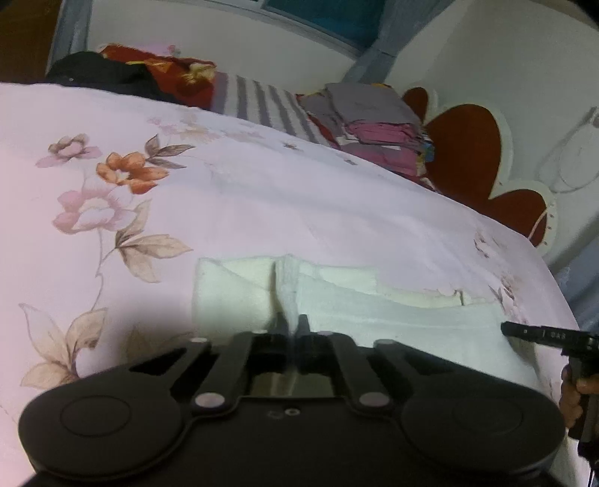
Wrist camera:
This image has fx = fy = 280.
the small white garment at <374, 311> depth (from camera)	205 mm
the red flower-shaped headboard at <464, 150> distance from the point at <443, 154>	136 mm
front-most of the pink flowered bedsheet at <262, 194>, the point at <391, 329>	The point at <391, 329>
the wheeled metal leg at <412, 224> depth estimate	Not found
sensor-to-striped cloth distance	1213 mm
